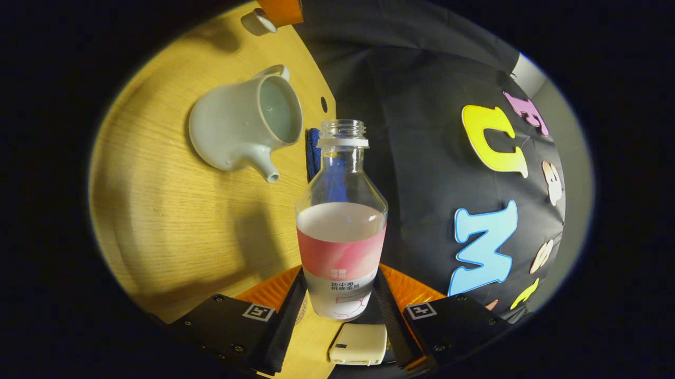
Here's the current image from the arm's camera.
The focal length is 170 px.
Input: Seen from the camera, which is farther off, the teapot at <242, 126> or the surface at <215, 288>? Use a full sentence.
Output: Comparing the surface at <215, 288> and the teapot at <242, 126>, the more distant object is the surface at <215, 288>.
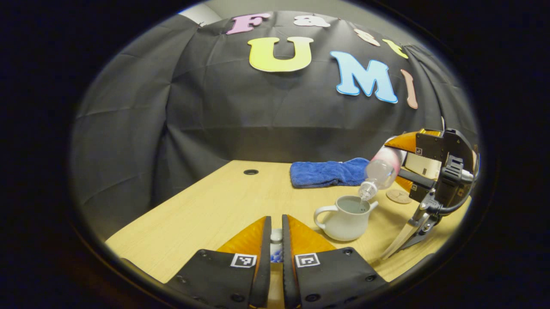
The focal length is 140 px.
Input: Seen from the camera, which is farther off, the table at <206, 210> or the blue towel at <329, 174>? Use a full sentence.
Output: Comparing the blue towel at <329, 174> and the table at <206, 210>, the more distant object is the blue towel.
